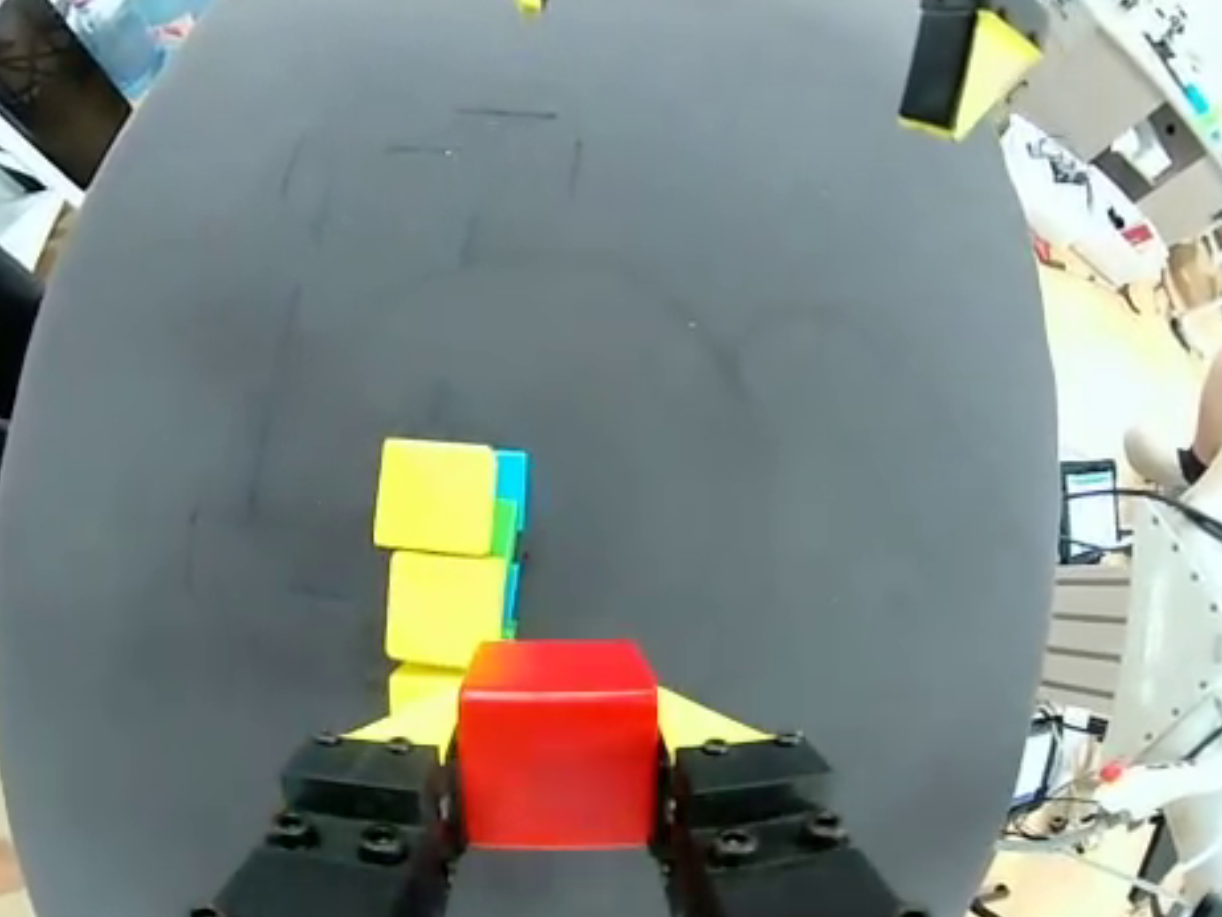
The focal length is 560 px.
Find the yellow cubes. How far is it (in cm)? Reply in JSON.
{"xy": [444, 605], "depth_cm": 14.8}
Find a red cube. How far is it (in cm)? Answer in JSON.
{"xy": [560, 748], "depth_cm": 8.2}
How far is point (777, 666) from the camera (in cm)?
23.5
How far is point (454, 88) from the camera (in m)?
0.267
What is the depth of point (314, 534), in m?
0.233
